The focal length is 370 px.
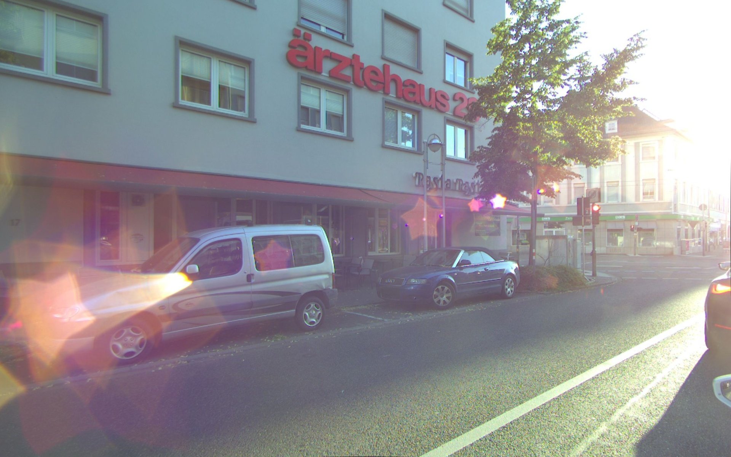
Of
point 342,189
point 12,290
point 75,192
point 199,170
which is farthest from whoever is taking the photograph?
point 342,189

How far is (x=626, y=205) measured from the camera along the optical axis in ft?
122

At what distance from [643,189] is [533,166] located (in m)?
38.6

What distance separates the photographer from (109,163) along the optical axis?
8222 millimetres

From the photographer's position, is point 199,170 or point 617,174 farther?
point 617,174

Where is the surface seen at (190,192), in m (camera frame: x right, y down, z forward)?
(-3.64, -0.77, 7.68)

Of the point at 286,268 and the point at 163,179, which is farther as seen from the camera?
the point at 163,179

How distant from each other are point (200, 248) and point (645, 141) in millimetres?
43667

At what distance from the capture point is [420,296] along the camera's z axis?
8.21 meters

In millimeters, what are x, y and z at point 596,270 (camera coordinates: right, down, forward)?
(10660, 1740, 17520)

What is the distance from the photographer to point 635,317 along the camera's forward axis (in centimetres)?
717

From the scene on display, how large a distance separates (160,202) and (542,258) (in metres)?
14.3

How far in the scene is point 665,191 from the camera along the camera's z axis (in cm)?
3559

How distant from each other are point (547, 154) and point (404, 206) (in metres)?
5.46

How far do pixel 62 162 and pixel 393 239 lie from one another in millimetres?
9906

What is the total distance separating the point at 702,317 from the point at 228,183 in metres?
8.71

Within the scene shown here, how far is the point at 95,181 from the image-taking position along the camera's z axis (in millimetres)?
6607

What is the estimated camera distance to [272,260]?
6.62m

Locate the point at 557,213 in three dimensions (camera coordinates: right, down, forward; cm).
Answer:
(1993, -181, 3936)

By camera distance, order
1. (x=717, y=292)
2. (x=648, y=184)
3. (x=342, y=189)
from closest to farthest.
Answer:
(x=717, y=292)
(x=342, y=189)
(x=648, y=184)

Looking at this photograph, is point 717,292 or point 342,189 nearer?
point 717,292

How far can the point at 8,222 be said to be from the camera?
24.1ft

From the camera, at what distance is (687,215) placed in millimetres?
38188
